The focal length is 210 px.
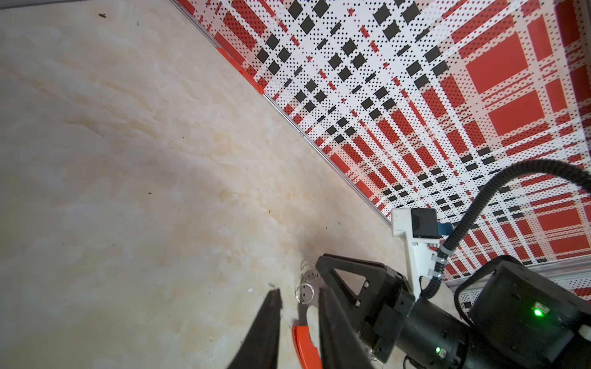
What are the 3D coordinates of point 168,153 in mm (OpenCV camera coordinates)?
(-150, -31, 235)

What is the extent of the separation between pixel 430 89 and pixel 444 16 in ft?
0.375

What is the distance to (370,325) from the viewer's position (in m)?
0.210

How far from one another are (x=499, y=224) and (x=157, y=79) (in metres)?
0.869

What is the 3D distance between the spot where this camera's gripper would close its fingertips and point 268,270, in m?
0.180

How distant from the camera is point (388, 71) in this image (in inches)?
16.20

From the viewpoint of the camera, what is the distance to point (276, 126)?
0.412m

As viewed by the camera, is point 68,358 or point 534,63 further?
point 534,63

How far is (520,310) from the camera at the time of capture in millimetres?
165

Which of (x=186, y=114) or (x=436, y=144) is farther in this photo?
(x=436, y=144)

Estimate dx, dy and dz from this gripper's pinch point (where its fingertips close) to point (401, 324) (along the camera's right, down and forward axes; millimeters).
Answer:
(94, 70, 96)

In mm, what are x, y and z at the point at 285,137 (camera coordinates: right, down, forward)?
(-29, -85, 418)

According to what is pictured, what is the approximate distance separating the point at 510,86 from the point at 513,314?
0.406 m

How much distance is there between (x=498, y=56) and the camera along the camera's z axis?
14.15 inches

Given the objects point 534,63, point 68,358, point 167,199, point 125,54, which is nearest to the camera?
point 68,358

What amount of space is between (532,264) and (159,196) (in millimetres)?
1033

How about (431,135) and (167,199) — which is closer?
(167,199)

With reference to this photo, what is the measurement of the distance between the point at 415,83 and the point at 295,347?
18.45 inches

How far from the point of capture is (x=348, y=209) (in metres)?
0.477

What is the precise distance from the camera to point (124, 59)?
246 millimetres

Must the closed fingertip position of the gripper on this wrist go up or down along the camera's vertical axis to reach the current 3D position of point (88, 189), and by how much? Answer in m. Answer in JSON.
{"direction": "up", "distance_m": 0.046}

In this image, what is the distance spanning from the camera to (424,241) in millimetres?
220

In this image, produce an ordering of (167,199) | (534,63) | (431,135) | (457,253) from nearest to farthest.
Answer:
(167,199) < (534,63) < (431,135) < (457,253)

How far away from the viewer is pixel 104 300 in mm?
154

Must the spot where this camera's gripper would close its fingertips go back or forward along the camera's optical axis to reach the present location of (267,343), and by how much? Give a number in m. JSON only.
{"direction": "back", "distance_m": 0.031}

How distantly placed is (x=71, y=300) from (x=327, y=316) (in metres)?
0.184

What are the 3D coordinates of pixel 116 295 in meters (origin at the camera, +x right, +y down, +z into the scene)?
(-0.141, 0.081, 0.159)
